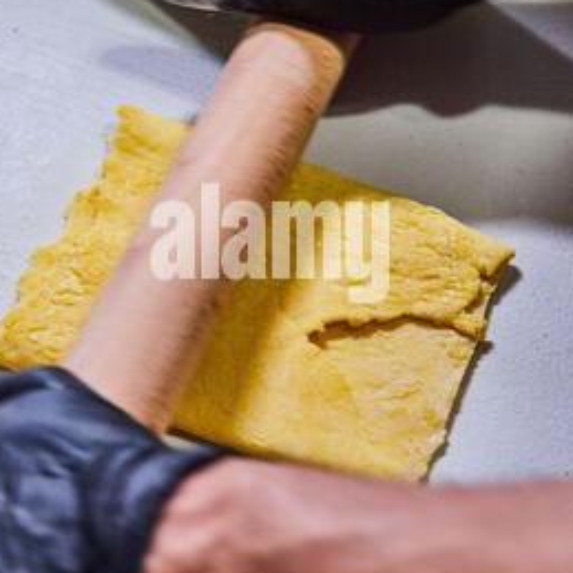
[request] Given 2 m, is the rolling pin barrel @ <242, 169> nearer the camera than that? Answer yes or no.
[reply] yes
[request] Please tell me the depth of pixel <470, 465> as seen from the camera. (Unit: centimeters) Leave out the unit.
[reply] 96.7
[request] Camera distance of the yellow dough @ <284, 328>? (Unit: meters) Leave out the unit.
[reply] 0.972
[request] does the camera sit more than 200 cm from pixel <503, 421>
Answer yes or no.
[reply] no
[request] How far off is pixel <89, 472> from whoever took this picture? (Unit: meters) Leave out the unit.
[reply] 0.772
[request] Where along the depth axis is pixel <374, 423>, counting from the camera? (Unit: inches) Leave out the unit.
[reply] 37.7
